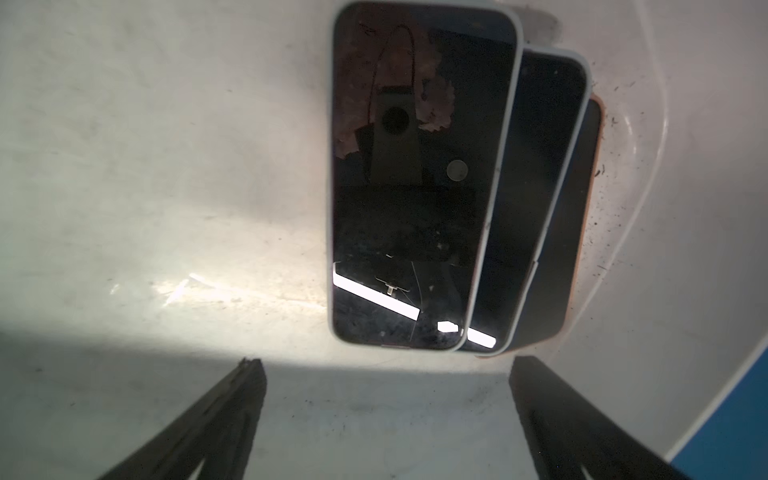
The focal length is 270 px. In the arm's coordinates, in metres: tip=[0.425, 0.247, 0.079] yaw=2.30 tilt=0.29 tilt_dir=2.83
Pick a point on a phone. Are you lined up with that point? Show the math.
Phone: pixel (425, 62)
Spot straight below the gripper: (363, 307)
Offset right in the image: about 0.025 m
Offset up in the image: about 0.103 m
Image right, in the arm's axes = (cos(yaw), sin(yaw)) = (cos(2.30), sin(2.30)) = (-0.666, 0.746)
Image up, in the arm's axes = (-sin(yaw), cos(yaw)) = (-0.746, -0.666)
Move = offset right * image right + offset up * image up = 0.025 * (-0.666, 0.746) + 0.103 * (-0.746, -0.666) = (-0.093, -0.050) m
New position = tip + move = (0.425, 0.247) + (-0.093, -0.050) = (0.332, 0.197) m
Length of the move = sqrt((-0.093)^2 + (-0.050)^2) = 0.106 m
Lined up (within 0.02 m)? 0.106 >= 0.02, so no
